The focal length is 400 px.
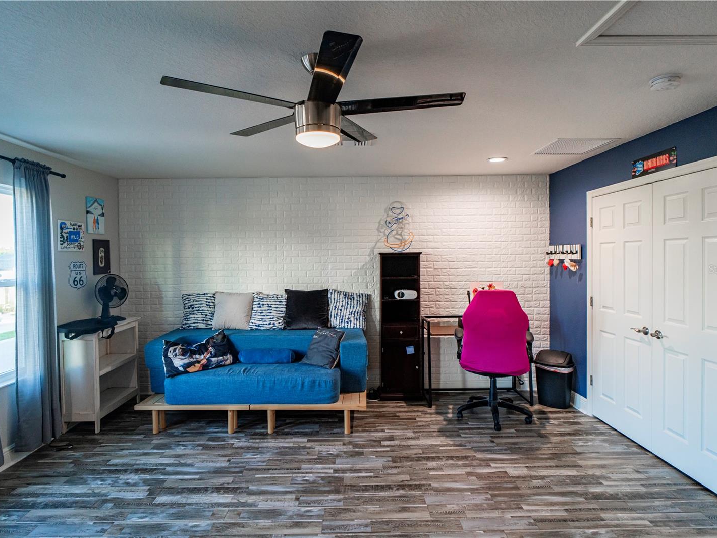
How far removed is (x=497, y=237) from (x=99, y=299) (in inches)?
172

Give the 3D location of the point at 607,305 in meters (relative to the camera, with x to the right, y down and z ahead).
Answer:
(2.26, 0.33, 3.66)

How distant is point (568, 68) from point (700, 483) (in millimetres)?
2844

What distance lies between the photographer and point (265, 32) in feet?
5.33

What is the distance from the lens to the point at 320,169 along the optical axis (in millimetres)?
4320

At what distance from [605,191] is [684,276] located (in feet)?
3.66

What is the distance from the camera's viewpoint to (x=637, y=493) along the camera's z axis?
2629 mm

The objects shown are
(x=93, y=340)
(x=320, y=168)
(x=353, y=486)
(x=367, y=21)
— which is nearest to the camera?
(x=367, y=21)

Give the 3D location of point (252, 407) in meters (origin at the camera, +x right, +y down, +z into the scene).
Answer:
(-0.95, 1.23, 3.54)

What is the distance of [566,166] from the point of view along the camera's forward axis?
4.35 meters

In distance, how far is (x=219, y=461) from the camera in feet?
10.0

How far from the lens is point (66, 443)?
332 cm

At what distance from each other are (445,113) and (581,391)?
3.16m

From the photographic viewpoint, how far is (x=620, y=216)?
3483 millimetres

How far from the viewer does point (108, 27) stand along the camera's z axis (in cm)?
157

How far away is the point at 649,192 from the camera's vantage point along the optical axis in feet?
10.4

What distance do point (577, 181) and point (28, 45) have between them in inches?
175

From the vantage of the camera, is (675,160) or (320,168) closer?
(675,160)

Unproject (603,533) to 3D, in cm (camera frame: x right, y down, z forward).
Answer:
(136, 147, 225)

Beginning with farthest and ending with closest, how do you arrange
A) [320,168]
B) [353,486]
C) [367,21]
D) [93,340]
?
[320,168], [93,340], [353,486], [367,21]

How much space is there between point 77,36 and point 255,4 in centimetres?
82

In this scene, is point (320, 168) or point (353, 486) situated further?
point (320, 168)
